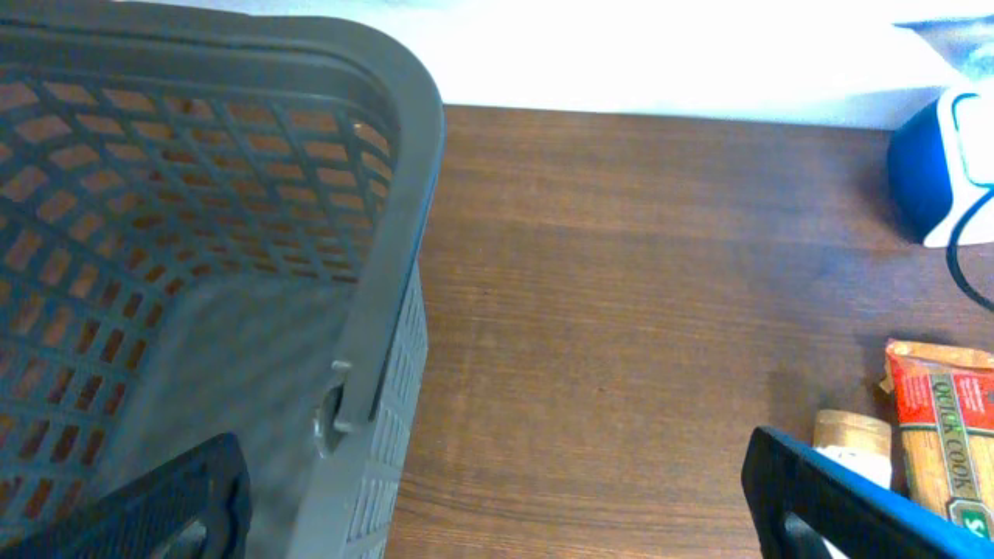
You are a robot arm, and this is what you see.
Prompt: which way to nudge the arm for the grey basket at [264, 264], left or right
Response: left

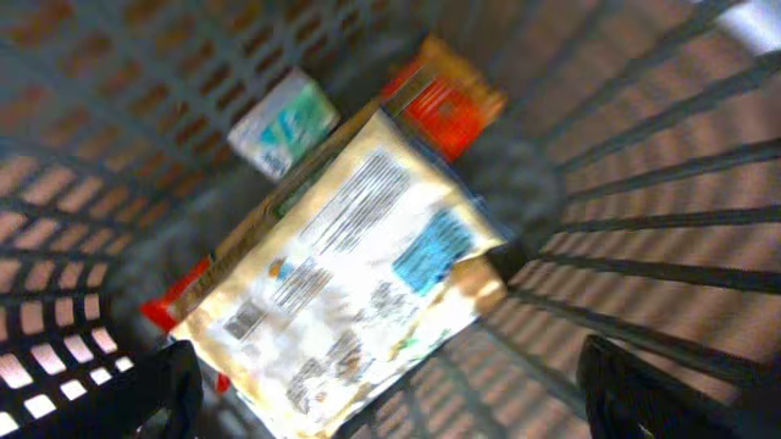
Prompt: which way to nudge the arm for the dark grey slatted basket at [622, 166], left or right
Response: right

